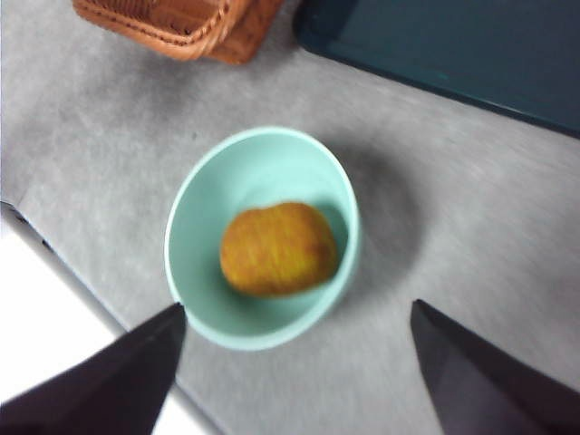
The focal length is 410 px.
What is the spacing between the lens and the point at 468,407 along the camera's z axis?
89 mm

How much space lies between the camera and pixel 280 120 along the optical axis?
0.302 metres

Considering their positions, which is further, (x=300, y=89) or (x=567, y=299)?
(x=300, y=89)

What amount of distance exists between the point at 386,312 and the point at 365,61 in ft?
0.549

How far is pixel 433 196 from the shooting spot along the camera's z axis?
24.2 centimetres

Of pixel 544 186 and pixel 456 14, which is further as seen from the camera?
pixel 456 14

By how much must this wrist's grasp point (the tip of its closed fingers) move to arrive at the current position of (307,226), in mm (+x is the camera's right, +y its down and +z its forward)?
(5, -24, 106)

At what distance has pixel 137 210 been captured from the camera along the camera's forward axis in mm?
340

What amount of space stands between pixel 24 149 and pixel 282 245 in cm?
35.4

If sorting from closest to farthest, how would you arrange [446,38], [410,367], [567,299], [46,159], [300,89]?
1. [567,299]
2. [410,367]
3. [446,38]
4. [300,89]
5. [46,159]

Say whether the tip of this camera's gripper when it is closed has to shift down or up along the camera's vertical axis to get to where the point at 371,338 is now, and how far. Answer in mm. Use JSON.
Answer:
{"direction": "down", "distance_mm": 41}

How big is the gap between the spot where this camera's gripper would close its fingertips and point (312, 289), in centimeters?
12.2

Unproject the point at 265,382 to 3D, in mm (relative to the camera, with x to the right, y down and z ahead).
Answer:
(-20, 104, 257)

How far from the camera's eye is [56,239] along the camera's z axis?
37.3cm

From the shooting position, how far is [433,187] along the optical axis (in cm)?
24.3

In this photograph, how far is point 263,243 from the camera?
0.750 ft

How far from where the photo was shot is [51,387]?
0.078 m

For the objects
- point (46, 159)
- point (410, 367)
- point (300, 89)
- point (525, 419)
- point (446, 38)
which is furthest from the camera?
point (46, 159)

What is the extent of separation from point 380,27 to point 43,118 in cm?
35.6

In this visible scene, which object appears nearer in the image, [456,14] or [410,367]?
[410,367]

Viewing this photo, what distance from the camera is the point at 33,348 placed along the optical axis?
13.72 inches

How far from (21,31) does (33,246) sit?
28.7 cm

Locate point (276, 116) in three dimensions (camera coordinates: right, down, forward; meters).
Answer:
(-0.015, -0.075, 0.305)

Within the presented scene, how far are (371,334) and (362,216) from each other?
2.83 inches

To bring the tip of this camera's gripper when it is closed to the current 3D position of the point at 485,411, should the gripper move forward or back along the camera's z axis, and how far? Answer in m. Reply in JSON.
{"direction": "back", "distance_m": 0.041}

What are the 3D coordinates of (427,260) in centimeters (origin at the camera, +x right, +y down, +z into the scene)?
(7.5, 2.5, 23.4)

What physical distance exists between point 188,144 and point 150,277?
0.363ft
